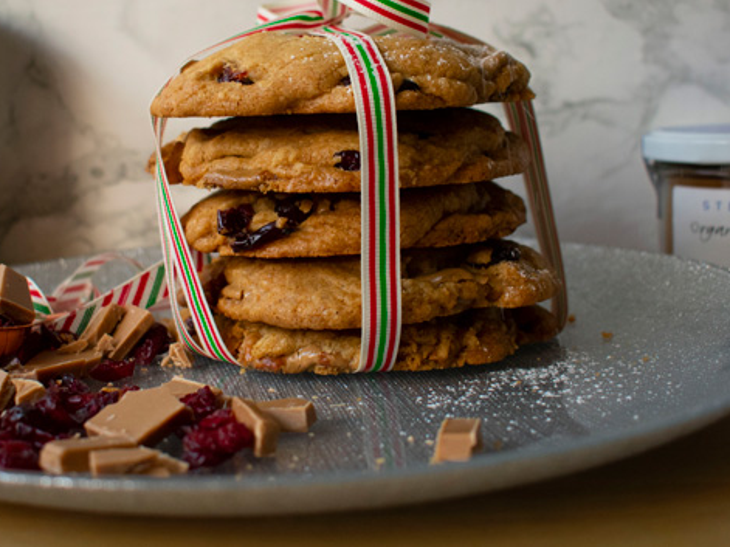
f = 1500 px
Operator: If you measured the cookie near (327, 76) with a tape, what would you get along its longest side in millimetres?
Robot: around 95 millimetres
